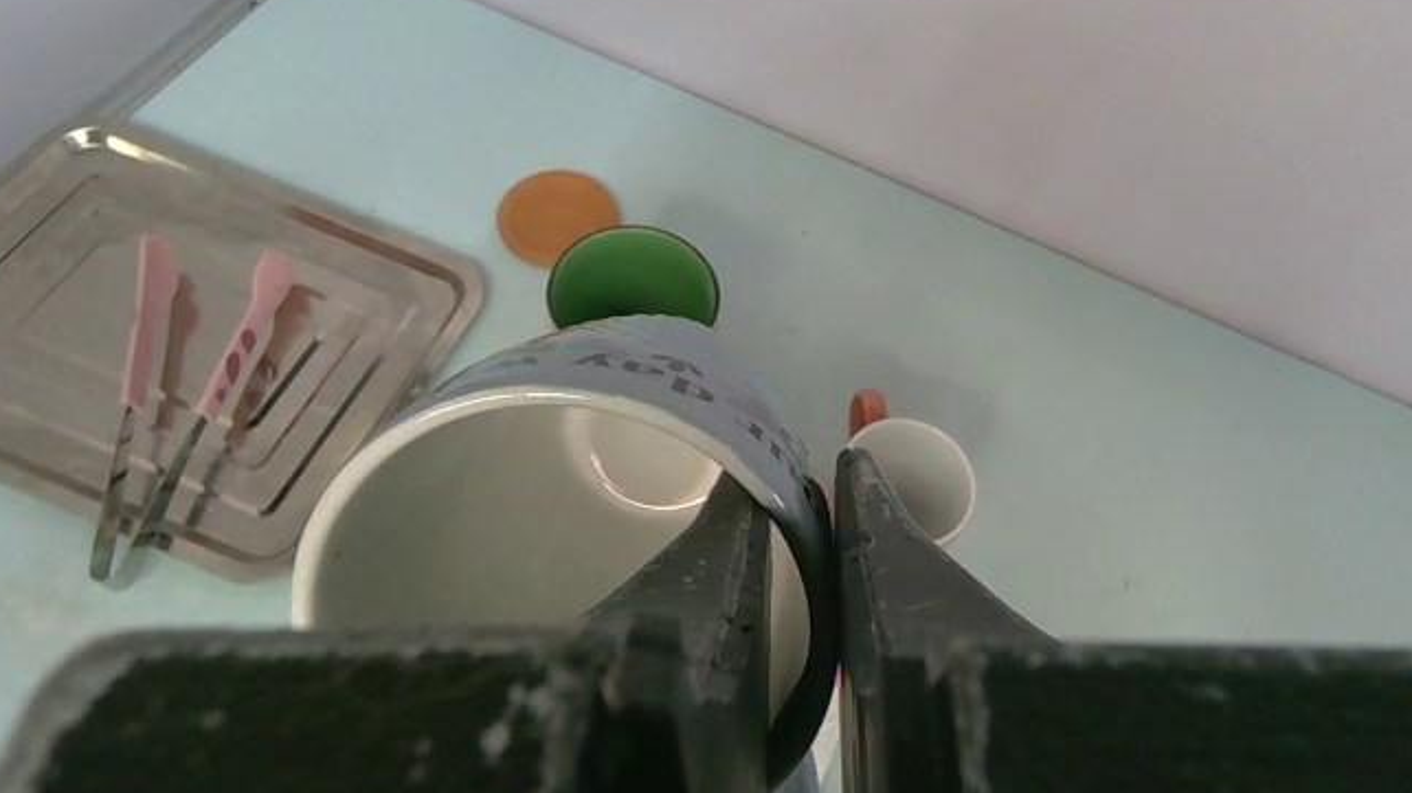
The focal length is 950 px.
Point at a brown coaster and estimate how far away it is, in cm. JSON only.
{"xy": [558, 205], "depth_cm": 73.3}
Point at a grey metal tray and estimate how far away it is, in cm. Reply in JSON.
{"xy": [3, 304], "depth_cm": 62.5}
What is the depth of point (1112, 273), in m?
0.79
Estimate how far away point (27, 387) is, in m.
0.60
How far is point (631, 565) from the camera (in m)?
0.17
